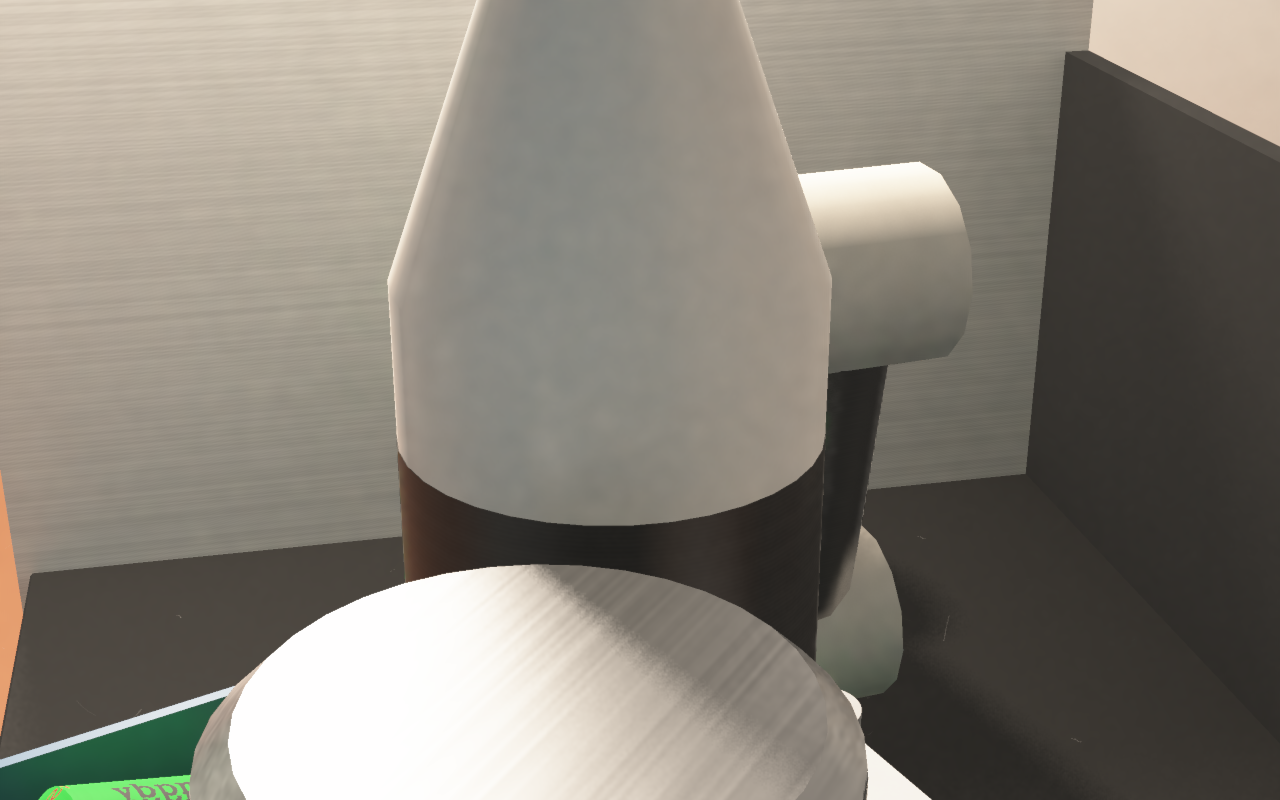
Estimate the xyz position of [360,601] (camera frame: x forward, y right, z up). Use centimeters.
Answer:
(19.6, -3.0, -2.2)

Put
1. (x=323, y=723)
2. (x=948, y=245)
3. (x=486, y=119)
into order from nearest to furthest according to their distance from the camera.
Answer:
1. (x=323, y=723)
2. (x=486, y=119)
3. (x=948, y=245)

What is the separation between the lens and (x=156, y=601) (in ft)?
4.604

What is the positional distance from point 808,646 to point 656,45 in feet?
0.294

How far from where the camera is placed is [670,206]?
8.56 inches

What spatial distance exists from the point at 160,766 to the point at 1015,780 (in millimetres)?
577

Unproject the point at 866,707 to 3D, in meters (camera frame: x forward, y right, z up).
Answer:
(1.267, 0.159, -0.216)

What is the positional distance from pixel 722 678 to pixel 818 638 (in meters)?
0.808

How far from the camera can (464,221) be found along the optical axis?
8.78 inches

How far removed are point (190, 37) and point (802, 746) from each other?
122.2 cm

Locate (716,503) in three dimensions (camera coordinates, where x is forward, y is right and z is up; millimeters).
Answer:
(229, 10, -13)

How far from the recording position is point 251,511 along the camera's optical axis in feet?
4.802

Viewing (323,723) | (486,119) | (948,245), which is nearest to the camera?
(323,723)

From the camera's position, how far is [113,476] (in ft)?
4.681

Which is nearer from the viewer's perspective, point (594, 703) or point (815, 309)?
point (594, 703)

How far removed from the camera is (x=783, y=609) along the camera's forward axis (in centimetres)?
24.5

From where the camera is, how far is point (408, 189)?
138.6 centimetres

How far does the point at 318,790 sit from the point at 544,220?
8.0cm

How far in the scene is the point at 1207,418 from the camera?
1.285m

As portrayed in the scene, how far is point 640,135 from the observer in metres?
0.216

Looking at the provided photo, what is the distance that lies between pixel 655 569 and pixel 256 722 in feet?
0.225

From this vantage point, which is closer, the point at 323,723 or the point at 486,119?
the point at 323,723
